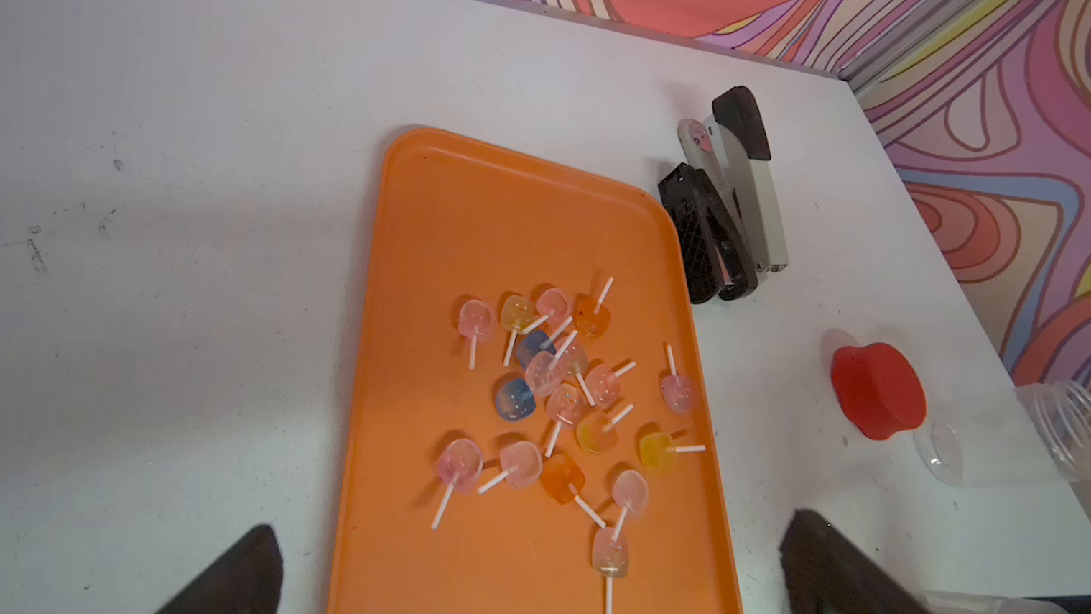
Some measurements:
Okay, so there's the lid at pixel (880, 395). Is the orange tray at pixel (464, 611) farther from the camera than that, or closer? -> Closer
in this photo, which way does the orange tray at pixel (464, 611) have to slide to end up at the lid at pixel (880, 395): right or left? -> Right
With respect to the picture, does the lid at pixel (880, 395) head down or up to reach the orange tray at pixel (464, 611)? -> Down
